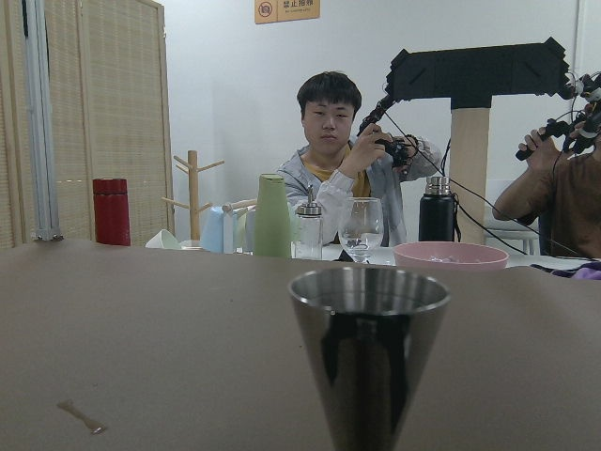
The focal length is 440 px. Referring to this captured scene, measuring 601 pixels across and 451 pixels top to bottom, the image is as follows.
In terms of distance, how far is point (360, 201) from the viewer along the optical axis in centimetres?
72.9

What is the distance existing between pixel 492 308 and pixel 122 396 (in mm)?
365

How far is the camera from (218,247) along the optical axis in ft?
2.892

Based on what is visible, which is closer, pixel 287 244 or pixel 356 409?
pixel 356 409

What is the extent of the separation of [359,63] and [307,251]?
185.7 cm

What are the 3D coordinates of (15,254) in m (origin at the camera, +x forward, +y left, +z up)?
(0.735, 0.482, -0.044)

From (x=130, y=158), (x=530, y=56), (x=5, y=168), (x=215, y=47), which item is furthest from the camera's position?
(x=215, y=47)

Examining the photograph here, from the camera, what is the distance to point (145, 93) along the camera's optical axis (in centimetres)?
186.3

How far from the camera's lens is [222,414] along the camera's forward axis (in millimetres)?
268

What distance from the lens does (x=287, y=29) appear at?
255.6cm

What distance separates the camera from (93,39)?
1.626 m

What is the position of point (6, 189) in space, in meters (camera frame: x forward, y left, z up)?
(1.270, 0.861, 0.113)

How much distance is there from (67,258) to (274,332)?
0.465m

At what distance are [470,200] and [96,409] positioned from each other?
1072 millimetres

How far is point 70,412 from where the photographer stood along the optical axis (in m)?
0.270

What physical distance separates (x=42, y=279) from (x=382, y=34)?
2300mm

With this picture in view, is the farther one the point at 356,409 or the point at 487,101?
the point at 487,101

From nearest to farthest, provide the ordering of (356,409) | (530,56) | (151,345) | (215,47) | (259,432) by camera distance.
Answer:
1. (356,409)
2. (259,432)
3. (151,345)
4. (530,56)
5. (215,47)

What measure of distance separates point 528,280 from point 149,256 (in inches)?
22.19

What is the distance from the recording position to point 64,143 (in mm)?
1548

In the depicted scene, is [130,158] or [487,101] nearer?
[487,101]

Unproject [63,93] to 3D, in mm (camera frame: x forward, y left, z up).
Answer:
(1528, 834, 472)

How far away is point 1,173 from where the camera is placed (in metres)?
1.255
